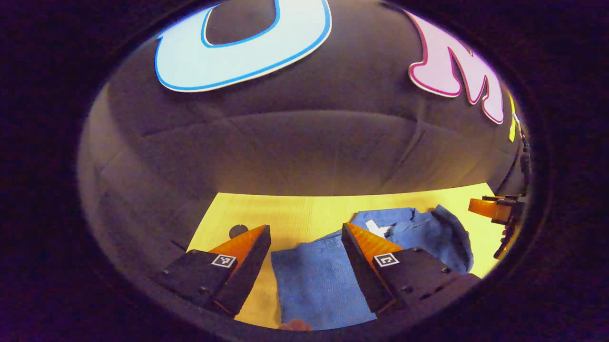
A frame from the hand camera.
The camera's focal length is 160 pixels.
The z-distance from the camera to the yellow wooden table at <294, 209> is 39.7cm.
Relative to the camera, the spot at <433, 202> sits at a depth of 37.4cm.
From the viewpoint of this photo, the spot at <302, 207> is 40.0cm away.
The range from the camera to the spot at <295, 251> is 30.7cm.
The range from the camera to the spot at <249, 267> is 8.1cm.
